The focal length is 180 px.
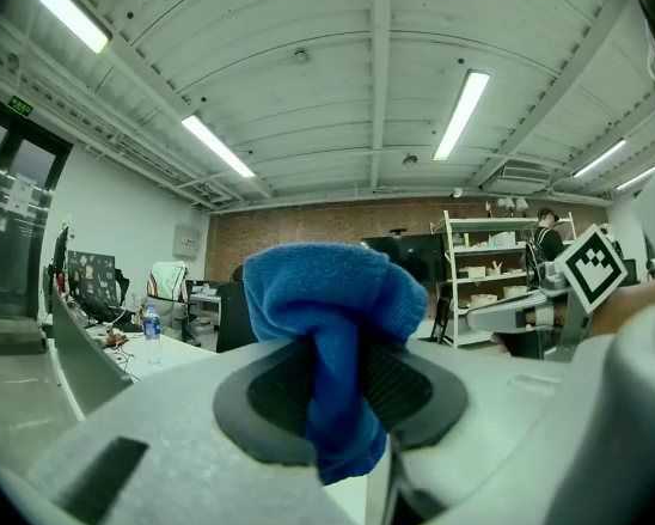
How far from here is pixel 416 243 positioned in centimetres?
260.7

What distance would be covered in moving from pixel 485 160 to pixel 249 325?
12.810 feet

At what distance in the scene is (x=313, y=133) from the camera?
1.948 m

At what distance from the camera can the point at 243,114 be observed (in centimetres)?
155.2

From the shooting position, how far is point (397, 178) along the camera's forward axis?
2999mm

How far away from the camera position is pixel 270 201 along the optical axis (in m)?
3.360

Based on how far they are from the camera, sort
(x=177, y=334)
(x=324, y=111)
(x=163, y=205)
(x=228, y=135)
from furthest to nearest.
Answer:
1. (x=163, y=205)
2. (x=228, y=135)
3. (x=324, y=111)
4. (x=177, y=334)

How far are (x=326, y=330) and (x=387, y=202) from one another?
11.120 feet

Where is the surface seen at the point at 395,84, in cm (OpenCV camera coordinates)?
(65.1, -169.5, 119.6)

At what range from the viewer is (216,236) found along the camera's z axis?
3.575 meters

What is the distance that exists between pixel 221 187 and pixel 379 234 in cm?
296.9

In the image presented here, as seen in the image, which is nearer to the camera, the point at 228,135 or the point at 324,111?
the point at 324,111

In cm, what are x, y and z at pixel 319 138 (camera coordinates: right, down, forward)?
(-10.6, -162.2, 204.4)

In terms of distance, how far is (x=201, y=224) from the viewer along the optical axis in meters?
3.484

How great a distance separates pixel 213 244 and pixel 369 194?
3.406 meters

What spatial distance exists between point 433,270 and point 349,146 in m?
2.213

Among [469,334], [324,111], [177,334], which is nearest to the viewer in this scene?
[177,334]

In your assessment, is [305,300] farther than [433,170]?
No

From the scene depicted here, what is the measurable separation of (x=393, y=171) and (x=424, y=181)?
2.354 ft

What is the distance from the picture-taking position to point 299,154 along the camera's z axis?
2376 mm

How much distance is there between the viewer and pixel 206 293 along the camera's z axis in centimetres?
300.0

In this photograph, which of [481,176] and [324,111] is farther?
[481,176]

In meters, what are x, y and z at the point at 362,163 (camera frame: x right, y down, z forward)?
(0.564, -1.578, 2.595)
